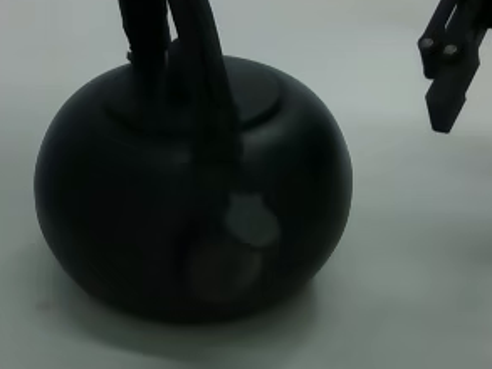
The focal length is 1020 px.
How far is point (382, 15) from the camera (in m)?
0.706
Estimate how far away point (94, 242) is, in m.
0.385
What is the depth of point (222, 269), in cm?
36.9
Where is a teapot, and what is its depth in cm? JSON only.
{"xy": [193, 173], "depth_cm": 36.6}
